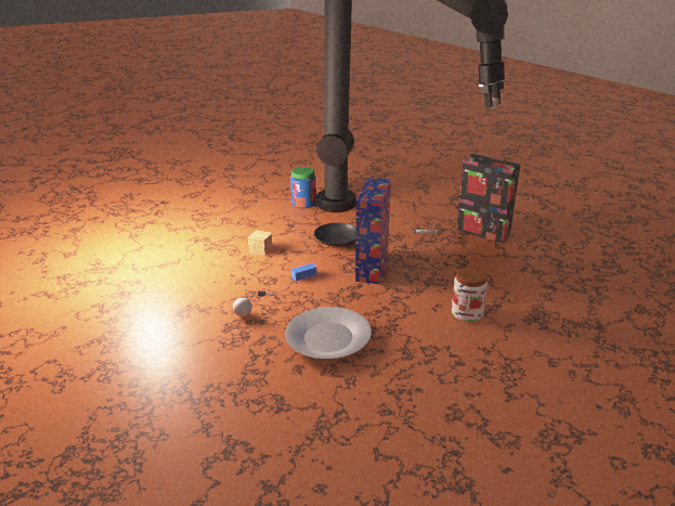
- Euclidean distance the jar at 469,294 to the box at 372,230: 0.9 ft.
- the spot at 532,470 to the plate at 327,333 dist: 1.7 ft.
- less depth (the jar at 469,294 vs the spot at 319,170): The jar at 469,294.
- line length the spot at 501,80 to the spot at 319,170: 2.6 ft.
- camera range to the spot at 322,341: 4.2 ft.
